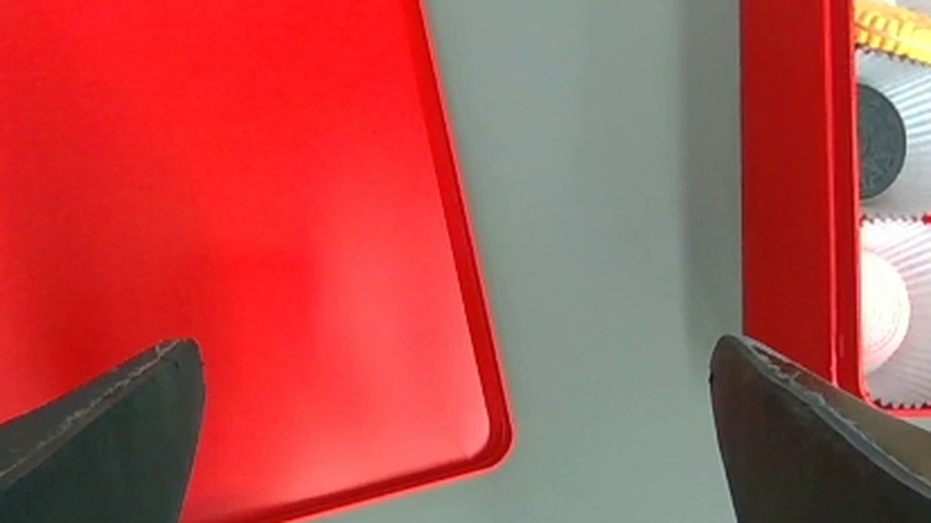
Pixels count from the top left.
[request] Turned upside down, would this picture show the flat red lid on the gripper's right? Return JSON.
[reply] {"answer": "yes"}
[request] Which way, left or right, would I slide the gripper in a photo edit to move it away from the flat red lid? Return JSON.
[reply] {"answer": "right"}
